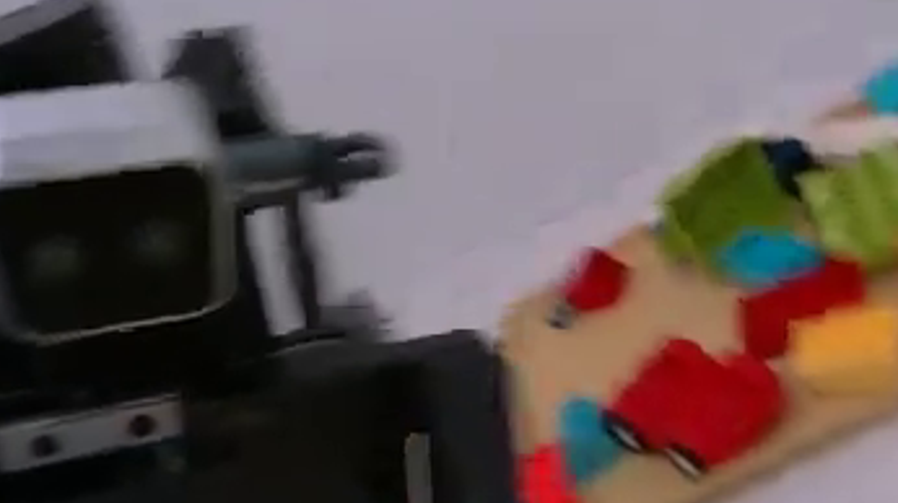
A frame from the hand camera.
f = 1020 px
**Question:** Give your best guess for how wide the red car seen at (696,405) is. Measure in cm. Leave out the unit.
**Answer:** 6.4

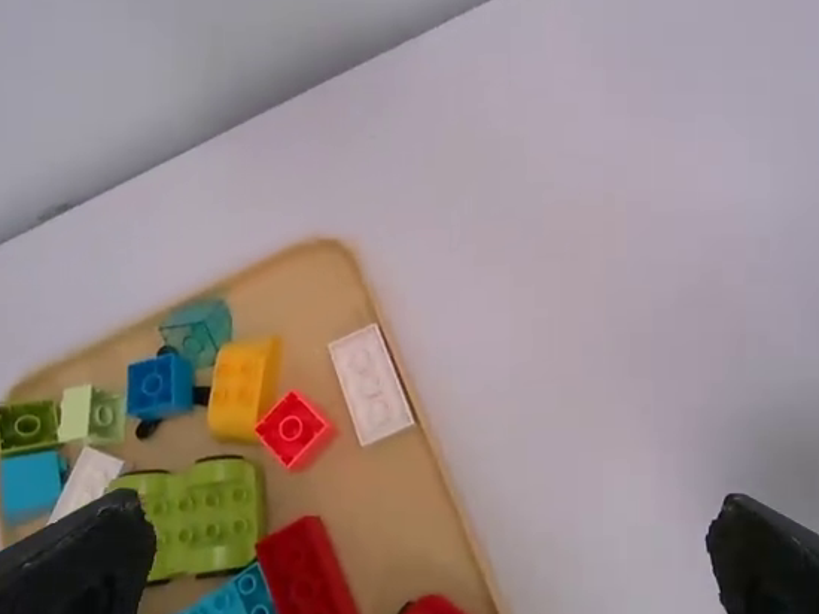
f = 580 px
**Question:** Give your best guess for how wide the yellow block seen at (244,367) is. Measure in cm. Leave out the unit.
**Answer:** 3.8

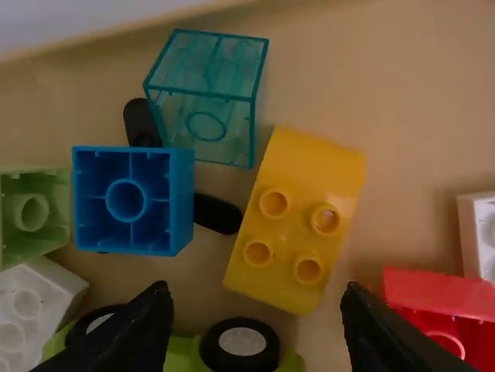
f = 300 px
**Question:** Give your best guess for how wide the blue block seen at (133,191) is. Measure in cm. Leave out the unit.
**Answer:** 3.6

